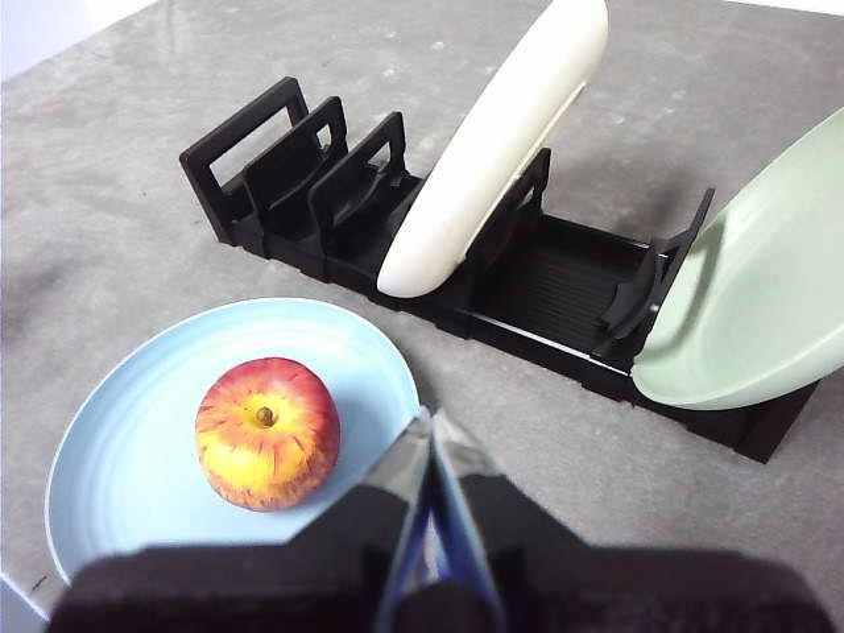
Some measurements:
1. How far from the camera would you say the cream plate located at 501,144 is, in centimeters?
25.0 cm
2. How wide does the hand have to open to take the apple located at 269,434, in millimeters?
67 mm
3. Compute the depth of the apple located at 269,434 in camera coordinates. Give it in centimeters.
27.5 cm
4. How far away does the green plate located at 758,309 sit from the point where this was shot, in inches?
12.2 in
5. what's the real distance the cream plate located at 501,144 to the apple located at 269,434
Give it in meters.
0.166 m
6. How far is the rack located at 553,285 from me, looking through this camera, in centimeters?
40.0 cm
